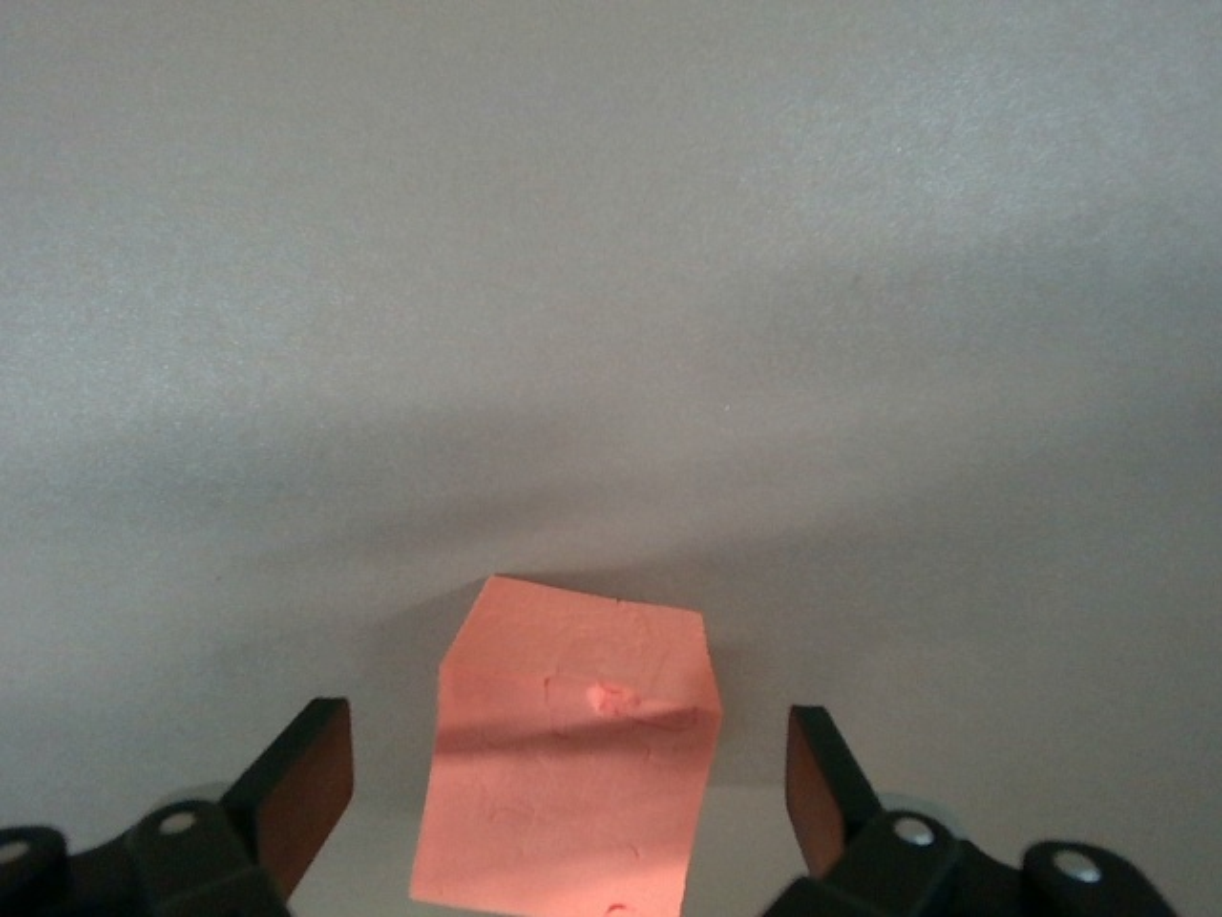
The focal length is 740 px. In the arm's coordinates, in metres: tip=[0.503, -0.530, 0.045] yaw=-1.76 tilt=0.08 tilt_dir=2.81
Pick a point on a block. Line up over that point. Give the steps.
Block: pixel (569, 755)
Going straight down, the gripper lands at: (570, 746)
Error right in the picture ≈ 0.001 m
Error up in the picture ≈ 0.001 m
Picture right, in the arm's axes = (cos(yaw), sin(yaw)) = (cos(-1.76), sin(-1.76)) = (-0.188, -0.982)
Picture up, in the arm's axes = (-sin(yaw), cos(yaw)) = (0.982, -0.188)
Move = error right · picture right + error up · picture up = 0.001 · (-0.188, -0.982) + 0.001 · (0.982, -0.188) = (0.001, -0.001) m
New position = tip + move = (0.503, -0.530) + (0.001, -0.001) = (0.504, -0.531) m
Length of the move = √(0.001² + (-0.001)²) = 0.001 m
Already lined up (within 0.02 m)? 0.001 < 0.02, so yes
